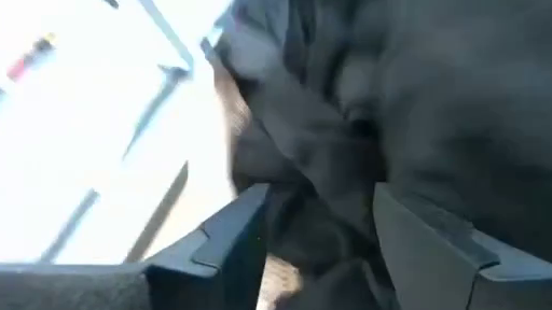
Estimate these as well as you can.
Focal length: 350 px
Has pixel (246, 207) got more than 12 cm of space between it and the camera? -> No.
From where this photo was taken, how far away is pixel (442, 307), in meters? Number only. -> 0.067
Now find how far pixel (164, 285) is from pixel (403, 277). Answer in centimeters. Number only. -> 6.4
